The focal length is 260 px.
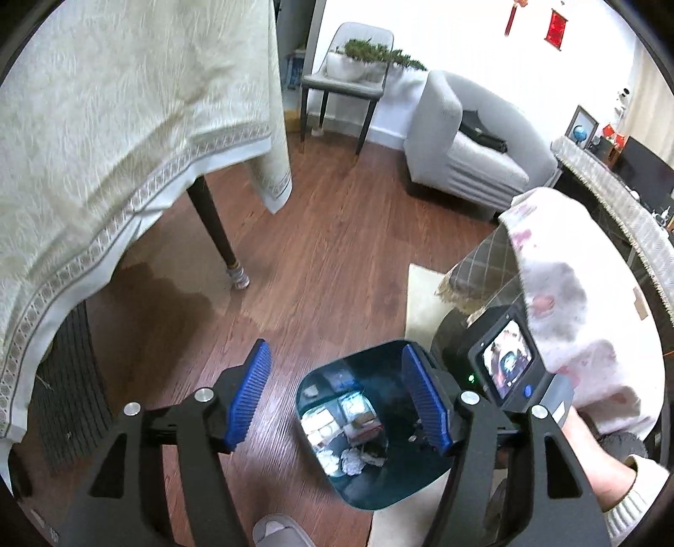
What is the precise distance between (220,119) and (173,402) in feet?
1.948

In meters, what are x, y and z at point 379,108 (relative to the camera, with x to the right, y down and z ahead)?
(0.285, -1.098, 1.385)

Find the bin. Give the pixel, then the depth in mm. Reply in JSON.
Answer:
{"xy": [379, 484], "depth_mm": 404}

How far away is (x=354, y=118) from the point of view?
1.477 m

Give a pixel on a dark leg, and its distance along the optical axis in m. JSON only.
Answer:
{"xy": [219, 236], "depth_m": 0.541}

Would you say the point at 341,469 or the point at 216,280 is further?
the point at 216,280

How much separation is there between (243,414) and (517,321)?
212 mm

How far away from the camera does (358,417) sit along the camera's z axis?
1.737 feet

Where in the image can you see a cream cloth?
(105, 147)

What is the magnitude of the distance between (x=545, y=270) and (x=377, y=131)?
1.597 metres

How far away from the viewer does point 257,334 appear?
0.639 m

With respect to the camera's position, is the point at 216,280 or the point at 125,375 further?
the point at 216,280

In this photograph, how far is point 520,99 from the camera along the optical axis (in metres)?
1.014

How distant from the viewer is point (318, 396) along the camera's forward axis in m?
0.548

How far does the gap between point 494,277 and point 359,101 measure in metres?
1.526

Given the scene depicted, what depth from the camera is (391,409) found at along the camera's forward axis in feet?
1.745

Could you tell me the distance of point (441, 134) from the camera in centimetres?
87.6

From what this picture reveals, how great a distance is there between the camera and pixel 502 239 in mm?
350

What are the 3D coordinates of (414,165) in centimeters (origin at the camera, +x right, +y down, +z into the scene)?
(37.2, -53.2, 108.5)

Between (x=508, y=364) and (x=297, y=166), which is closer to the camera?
(x=508, y=364)

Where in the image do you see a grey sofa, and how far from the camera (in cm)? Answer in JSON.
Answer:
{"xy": [464, 147], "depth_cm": 90.8}
